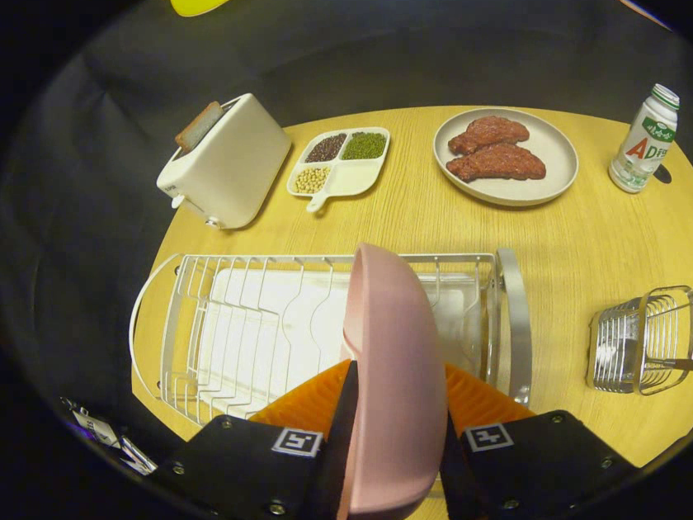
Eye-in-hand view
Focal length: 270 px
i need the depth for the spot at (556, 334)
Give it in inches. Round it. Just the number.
8

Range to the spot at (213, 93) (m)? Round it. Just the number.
0.44

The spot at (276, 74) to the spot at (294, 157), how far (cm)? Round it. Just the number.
21

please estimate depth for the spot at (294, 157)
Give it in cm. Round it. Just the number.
46

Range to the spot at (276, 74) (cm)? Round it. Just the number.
40

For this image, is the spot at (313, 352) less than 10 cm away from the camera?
No.

